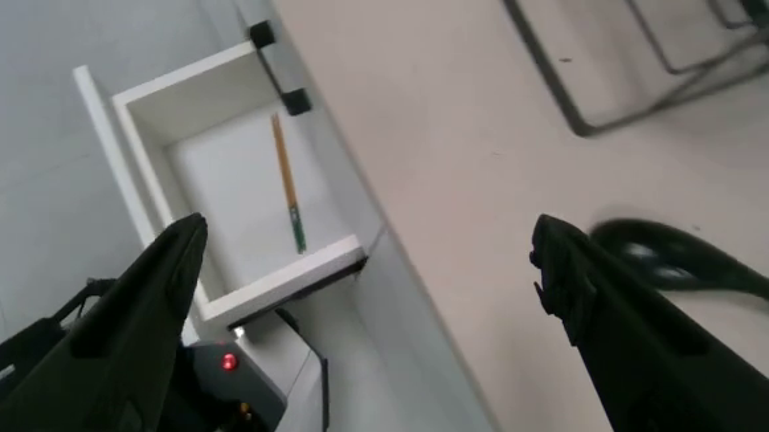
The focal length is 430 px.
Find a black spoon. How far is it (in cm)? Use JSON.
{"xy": [667, 256], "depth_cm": 23.2}
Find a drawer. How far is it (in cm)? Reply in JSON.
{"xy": [181, 126], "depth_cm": 67.0}
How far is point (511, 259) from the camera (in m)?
0.252
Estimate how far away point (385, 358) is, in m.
0.859
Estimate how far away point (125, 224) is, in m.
1.026
